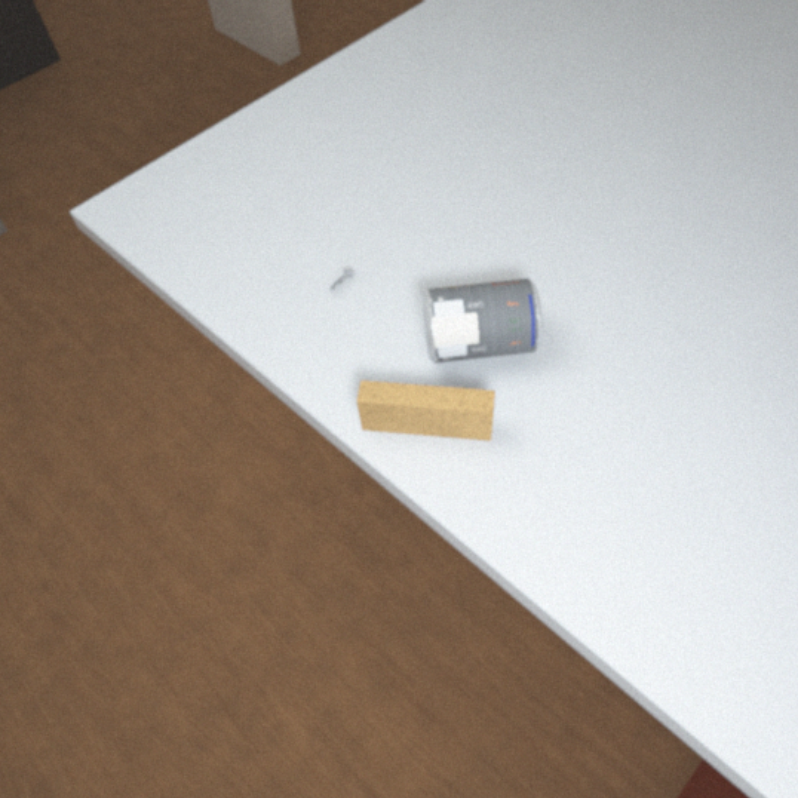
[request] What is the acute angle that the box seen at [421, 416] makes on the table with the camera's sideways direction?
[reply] 8 degrees.
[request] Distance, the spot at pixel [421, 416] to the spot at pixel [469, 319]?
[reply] 0.104 metres.
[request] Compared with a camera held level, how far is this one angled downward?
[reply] 56 degrees.
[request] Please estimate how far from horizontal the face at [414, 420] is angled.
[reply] 90 degrees.
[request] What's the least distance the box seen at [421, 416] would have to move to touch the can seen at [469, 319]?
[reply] 0.046 metres.
